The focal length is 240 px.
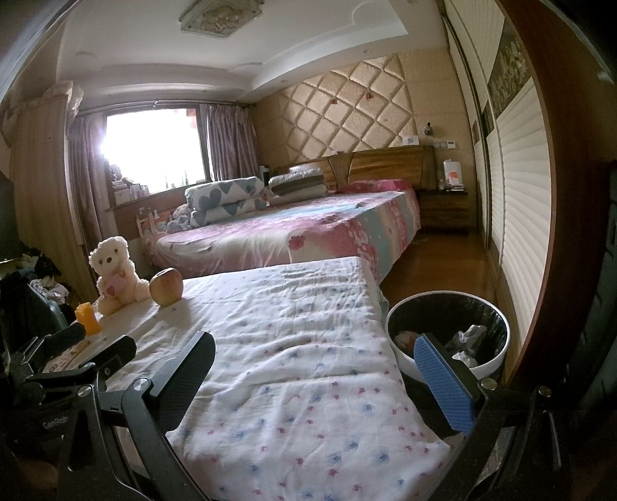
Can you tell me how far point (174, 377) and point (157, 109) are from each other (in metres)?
3.411

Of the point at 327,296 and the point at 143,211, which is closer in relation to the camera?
the point at 327,296

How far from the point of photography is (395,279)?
4.987 feet

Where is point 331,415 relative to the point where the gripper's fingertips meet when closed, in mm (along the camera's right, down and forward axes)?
(17, 104, 60)

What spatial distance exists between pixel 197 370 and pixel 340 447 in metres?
0.146

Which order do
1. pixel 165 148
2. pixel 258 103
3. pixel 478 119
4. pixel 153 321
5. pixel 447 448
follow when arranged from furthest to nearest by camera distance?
1. pixel 258 103
2. pixel 165 148
3. pixel 478 119
4. pixel 153 321
5. pixel 447 448

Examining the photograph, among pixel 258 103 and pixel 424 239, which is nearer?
pixel 424 239

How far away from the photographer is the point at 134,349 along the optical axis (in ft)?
0.417

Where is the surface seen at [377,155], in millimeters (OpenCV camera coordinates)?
(740, -1245, 2427)

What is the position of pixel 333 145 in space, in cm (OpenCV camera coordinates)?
(27.3, -154.0, 278.0)

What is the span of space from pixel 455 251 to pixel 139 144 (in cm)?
367.3

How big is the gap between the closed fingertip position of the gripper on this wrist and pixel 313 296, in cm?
29.5

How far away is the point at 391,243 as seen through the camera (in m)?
1.311

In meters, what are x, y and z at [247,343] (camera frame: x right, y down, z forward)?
(-0.093, 0.113, 0.320)

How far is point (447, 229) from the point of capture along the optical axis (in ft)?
7.101

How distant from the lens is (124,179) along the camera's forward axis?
6.571 ft

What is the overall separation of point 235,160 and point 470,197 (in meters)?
3.078

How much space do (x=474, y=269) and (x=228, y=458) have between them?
176.5 cm

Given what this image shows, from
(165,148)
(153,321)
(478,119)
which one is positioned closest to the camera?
(153,321)

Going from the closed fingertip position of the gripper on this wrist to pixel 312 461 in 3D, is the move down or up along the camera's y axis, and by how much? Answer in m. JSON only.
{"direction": "down", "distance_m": 0.123}

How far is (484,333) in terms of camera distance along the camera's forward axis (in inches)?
11.93

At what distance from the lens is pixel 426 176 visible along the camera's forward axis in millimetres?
2188

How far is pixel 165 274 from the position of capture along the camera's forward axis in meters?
0.479

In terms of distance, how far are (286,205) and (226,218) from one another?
532 mm

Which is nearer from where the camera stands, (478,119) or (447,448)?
(447,448)

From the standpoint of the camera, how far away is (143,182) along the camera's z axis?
225.4 centimetres

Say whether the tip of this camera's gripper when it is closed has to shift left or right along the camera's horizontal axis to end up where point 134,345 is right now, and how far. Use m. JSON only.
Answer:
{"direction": "left", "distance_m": 0.129}
